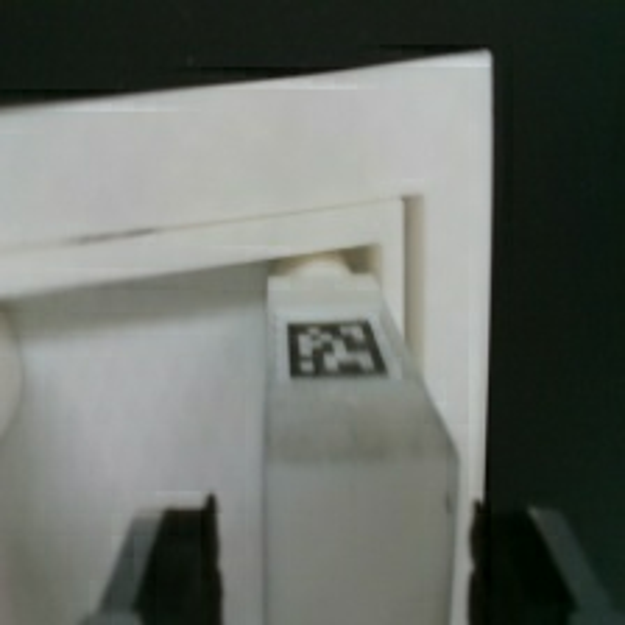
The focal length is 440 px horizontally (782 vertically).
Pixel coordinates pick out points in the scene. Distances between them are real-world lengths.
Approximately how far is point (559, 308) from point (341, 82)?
0.105 metres

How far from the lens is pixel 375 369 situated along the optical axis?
8.2 cm

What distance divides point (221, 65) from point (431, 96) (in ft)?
0.218

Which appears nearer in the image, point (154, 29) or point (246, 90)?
point (246, 90)

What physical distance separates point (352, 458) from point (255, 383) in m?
0.092

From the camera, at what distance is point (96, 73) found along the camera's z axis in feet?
0.456

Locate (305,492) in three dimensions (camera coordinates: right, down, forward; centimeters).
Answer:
(-0.2, 1.7, 7.2)

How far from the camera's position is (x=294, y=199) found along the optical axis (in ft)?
0.407

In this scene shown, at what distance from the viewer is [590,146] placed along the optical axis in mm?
161

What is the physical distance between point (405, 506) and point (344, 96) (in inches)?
2.77

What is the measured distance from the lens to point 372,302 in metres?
0.103

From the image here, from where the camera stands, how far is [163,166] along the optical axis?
0.119 m

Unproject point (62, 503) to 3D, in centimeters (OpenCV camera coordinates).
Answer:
(-9.1, 3.9, 15.9)

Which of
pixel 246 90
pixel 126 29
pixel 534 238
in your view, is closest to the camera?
pixel 246 90

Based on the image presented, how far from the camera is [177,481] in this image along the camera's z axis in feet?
0.532

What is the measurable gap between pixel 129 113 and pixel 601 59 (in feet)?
0.513

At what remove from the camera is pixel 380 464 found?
2.84 inches

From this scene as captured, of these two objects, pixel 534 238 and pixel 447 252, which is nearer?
pixel 447 252

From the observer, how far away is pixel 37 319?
0.483ft

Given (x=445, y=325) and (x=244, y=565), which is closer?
(x=445, y=325)

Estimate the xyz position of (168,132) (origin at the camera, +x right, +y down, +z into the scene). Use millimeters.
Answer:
(-39, -26, 118)

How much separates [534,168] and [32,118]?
158 mm

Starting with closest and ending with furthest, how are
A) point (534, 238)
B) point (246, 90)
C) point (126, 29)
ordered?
1. point (246, 90)
2. point (126, 29)
3. point (534, 238)
